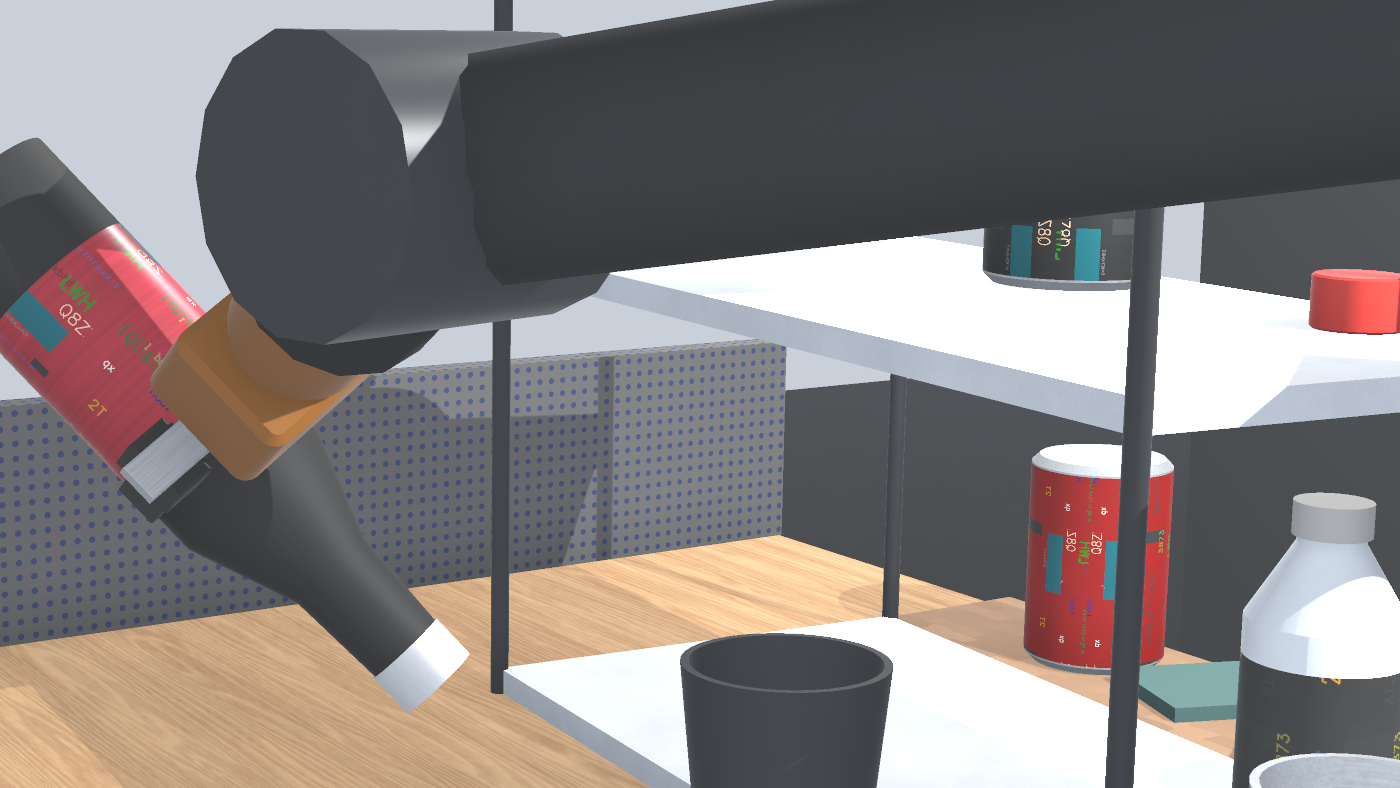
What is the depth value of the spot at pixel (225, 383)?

68.3 cm.

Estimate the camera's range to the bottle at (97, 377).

75.8 cm.

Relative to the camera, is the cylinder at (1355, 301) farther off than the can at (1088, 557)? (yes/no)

No.

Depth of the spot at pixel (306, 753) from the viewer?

103.7 cm.

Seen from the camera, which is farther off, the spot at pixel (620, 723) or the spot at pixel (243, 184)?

The spot at pixel (620, 723).

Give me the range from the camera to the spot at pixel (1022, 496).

519.7 cm.

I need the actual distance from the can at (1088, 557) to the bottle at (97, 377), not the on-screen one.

58.4 cm.

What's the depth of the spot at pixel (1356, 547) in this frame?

84.4 cm.

